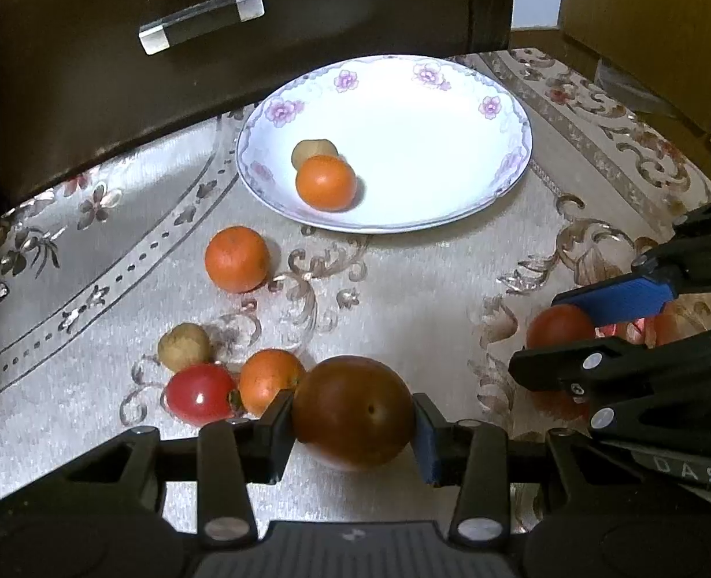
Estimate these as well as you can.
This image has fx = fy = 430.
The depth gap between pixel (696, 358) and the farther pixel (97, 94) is 18.2 cm.
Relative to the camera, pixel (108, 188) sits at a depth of 28.9 cm.
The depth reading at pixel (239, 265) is 21.0 cm.
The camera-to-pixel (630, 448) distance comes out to 8.0 cm.
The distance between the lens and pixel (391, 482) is 16.4 cm.
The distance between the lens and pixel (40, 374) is 20.4 cm.
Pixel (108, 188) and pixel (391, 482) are 28.9 cm apart.
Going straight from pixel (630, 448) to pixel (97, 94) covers 36.9 cm.
